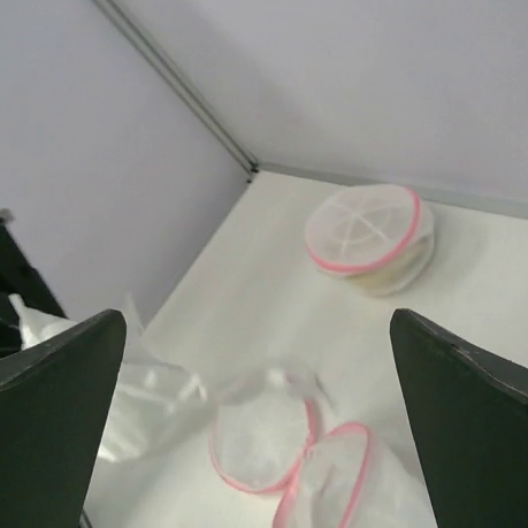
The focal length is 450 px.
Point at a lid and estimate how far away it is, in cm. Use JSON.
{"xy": [364, 226], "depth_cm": 58.1}
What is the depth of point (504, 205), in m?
0.60
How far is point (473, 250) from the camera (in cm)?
58.7
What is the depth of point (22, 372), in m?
0.09
